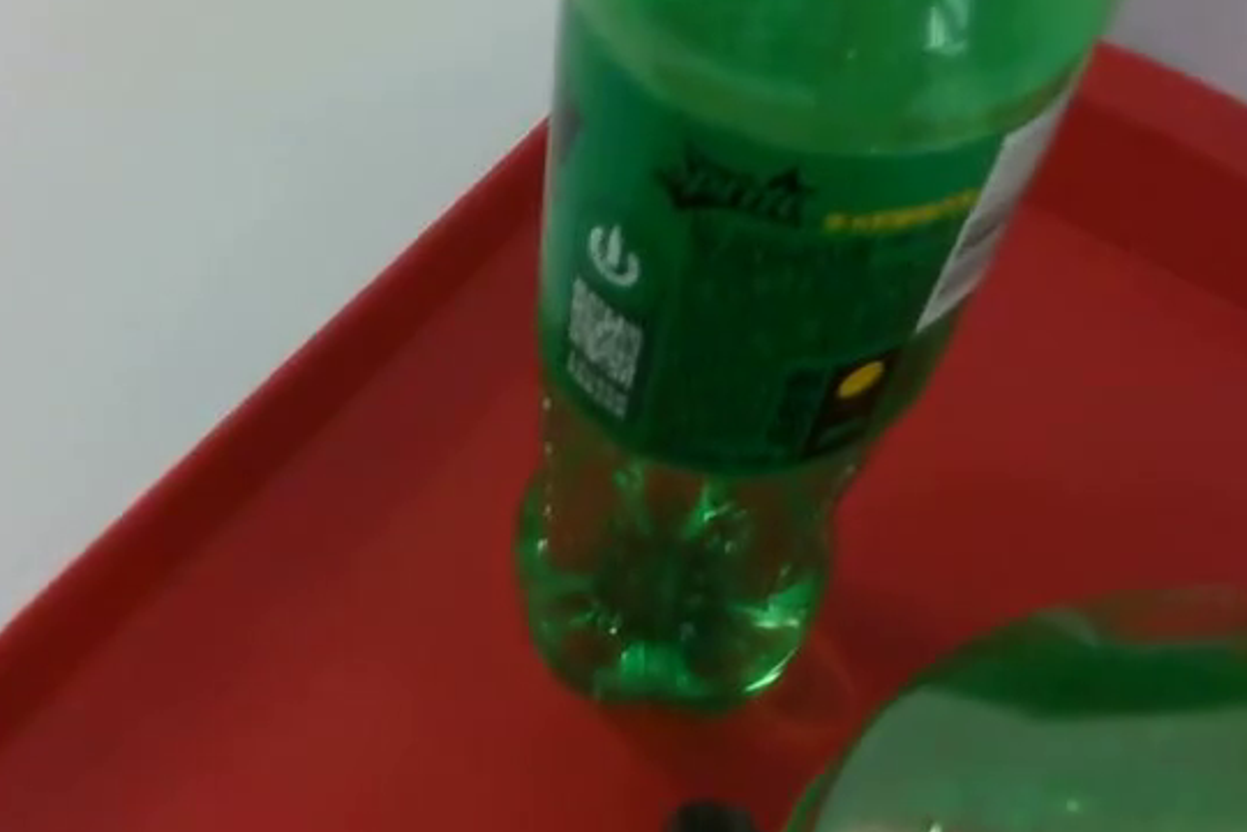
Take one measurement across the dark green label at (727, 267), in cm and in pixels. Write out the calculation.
Real size ≈ 4.8 cm
Edges: (549, 214), (921, 325)
Size in the image = sqrt((921 - 549)^2 + (325 - 214)^2) = 388 px
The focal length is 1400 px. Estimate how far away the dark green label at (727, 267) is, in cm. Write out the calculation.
Depth = focal length * real size / size in the image = 1400 * 4.8 / 388 = 17.3 cm
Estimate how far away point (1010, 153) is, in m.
0.155
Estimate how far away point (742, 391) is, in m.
0.179
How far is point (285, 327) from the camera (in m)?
0.327
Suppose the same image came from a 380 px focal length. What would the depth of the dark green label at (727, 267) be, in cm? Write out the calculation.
Depth = focal length * real size / size in the image = 380 * 4.8 / 388 = 4.7 cm
